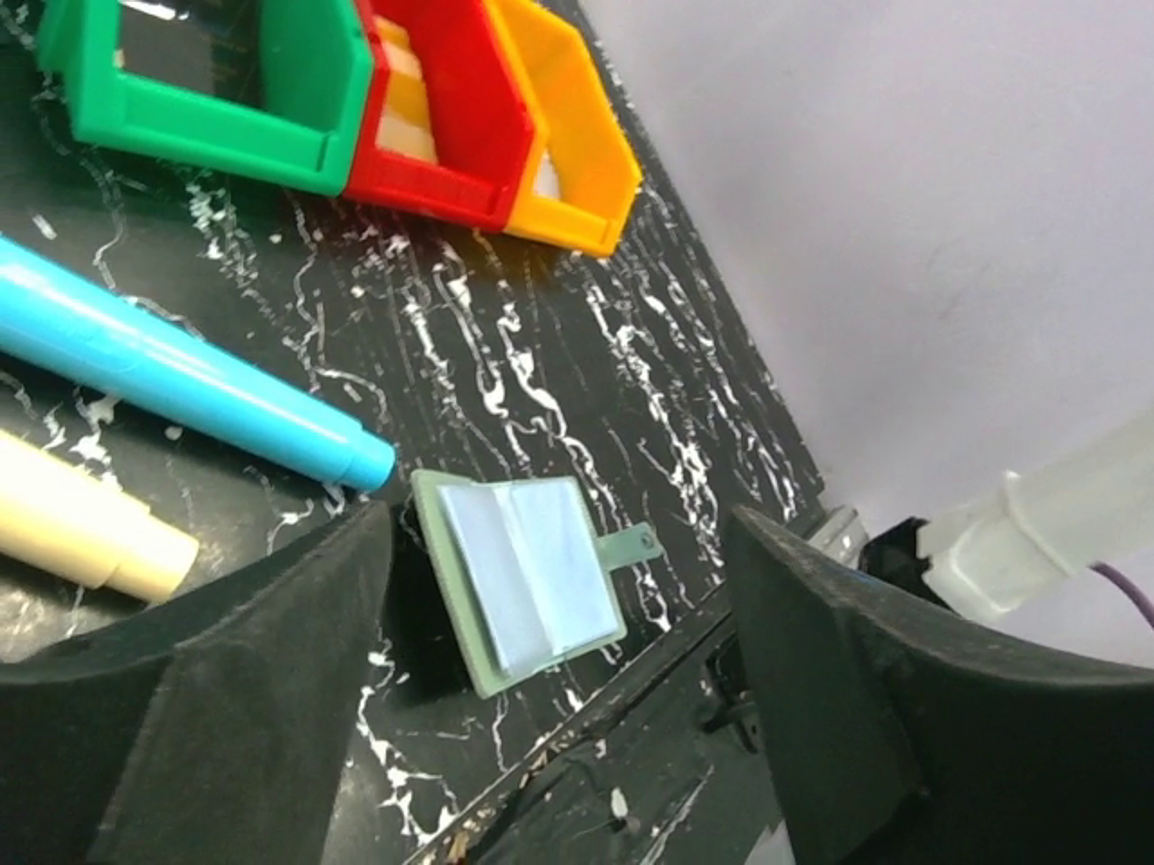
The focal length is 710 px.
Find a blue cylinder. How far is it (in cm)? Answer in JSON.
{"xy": [62, 323], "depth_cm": 23.6}
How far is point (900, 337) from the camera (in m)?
0.71
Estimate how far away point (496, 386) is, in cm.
43.8
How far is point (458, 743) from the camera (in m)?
0.32
